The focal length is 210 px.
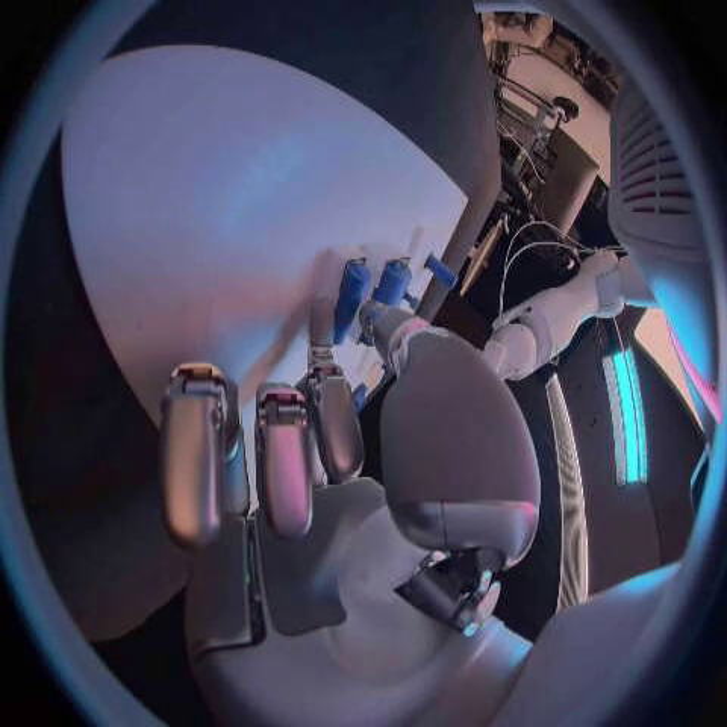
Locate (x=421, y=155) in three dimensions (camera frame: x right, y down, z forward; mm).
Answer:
(47, -124, 118)

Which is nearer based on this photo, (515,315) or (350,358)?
(350,358)

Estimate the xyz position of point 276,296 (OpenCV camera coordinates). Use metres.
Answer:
(-0.043, -0.028, 0.100)

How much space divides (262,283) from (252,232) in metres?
0.023

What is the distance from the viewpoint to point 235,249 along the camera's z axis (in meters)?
0.068

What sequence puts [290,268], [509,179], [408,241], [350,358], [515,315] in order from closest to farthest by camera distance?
[290,268], [408,241], [350,358], [515,315], [509,179]

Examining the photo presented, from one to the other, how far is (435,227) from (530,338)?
0.869 ft

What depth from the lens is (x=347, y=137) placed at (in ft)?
0.239

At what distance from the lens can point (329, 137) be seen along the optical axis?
0.220ft

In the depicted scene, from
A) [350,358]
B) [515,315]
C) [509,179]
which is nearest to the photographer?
[350,358]

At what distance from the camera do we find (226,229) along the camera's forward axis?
60 millimetres

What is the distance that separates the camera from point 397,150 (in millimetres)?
100

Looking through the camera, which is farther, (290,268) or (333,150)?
(290,268)

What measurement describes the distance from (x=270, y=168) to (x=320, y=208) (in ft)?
0.108

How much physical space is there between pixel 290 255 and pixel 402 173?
93mm

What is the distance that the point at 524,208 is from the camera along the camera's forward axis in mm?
485

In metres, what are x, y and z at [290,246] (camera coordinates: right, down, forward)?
(-0.033, -0.045, 0.089)

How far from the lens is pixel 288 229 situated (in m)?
0.082

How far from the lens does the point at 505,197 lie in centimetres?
52.8

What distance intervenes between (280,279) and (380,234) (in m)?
0.084

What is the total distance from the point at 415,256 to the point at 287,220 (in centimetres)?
16.8

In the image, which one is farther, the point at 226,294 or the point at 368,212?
the point at 368,212

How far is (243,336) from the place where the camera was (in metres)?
0.096
